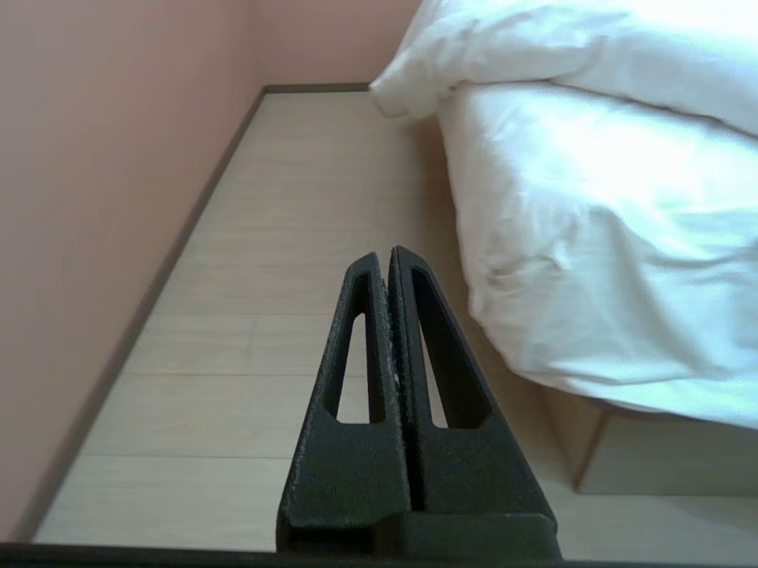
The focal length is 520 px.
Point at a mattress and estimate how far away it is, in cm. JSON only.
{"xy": [653, 226], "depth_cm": 50.8}
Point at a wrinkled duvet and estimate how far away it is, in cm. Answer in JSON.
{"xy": [643, 113], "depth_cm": 59.0}
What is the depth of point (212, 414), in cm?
99.7
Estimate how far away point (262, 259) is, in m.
1.411
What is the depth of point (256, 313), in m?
1.230
